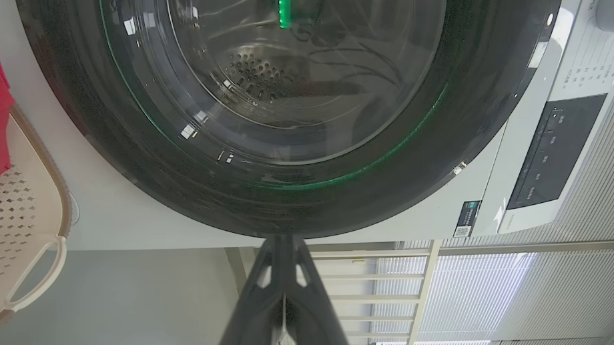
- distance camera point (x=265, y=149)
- Point (x=265, y=149) is at a depth of 0.398 m.
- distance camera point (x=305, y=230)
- Point (x=305, y=230) is at a depth of 0.396 m.
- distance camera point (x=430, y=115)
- Point (x=430, y=115) is at a depth of 0.340 m.
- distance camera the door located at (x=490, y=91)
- The door located at (x=490, y=91) is at a depth of 0.307 m.
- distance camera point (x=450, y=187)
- Point (x=450, y=187) is at a depth of 0.421 m.
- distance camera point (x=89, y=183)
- Point (x=89, y=183) is at a depth of 0.407 m.
